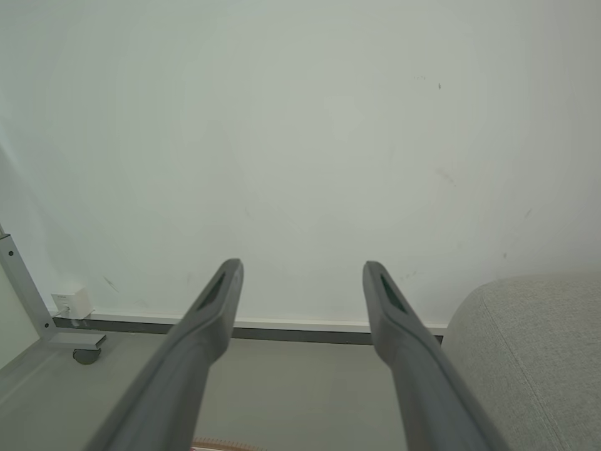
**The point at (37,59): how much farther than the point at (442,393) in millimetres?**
633

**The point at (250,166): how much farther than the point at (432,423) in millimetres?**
622

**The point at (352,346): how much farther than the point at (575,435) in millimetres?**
571

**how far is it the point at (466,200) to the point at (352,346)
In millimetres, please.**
456

